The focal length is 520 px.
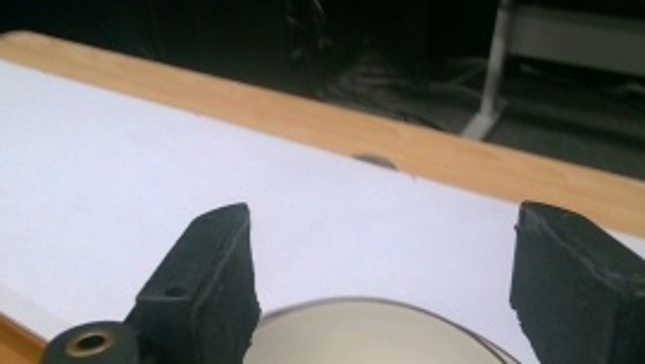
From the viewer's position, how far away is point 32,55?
61.7 cm

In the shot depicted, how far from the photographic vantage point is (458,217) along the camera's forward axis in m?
0.327

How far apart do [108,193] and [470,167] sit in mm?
269

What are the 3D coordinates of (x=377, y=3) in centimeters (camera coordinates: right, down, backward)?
(20.1, -64.6, -190.4)

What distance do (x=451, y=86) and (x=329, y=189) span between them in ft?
5.494

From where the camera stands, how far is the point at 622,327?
0.213ft

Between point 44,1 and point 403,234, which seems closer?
point 403,234

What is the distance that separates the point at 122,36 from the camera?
150.2 centimetres

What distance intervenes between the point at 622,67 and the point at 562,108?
14.55 inches

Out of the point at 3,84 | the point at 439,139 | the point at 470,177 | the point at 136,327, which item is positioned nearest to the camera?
the point at 136,327

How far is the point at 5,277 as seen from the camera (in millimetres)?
301

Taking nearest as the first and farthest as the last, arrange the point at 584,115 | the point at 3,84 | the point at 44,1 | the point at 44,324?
the point at 44,324 < the point at 3,84 < the point at 44,1 < the point at 584,115

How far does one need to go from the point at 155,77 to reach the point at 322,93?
4.508 ft

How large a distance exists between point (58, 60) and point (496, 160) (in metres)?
0.498

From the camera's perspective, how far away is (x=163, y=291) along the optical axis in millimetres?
68

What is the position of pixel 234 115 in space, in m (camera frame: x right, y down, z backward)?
(-0.081, -0.061, -0.488)

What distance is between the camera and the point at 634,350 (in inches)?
2.56

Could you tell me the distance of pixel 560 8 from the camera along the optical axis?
148.7 centimetres

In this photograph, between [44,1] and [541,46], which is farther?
[541,46]

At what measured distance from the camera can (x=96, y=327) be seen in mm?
66

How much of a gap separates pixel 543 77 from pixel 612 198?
1734 mm

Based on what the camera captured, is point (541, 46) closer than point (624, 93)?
Yes

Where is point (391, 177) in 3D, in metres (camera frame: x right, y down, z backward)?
(0.049, -0.003, -0.367)
